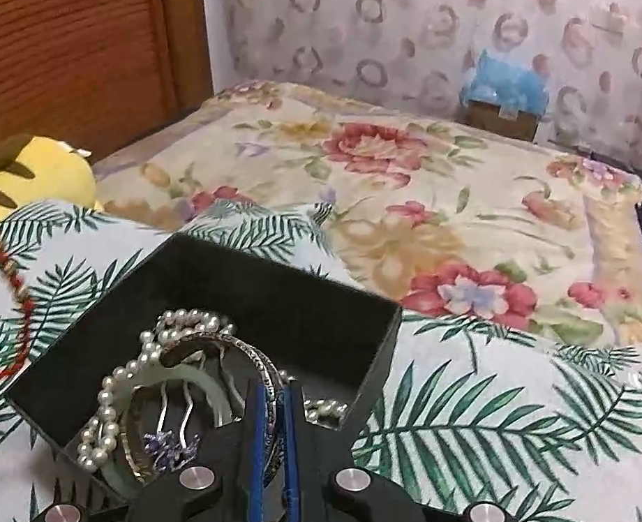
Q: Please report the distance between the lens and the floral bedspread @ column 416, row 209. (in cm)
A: Roughly 85.0 centimetres
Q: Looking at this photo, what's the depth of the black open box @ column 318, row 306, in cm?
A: Roughly 19.9 centimetres
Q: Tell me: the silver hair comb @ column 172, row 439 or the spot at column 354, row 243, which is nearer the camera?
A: The silver hair comb @ column 172, row 439
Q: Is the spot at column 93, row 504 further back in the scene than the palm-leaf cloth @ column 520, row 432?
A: No
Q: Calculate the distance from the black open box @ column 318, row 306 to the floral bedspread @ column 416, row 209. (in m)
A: Roughly 0.691 metres
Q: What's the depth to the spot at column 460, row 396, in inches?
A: Roughly 8.1 inches
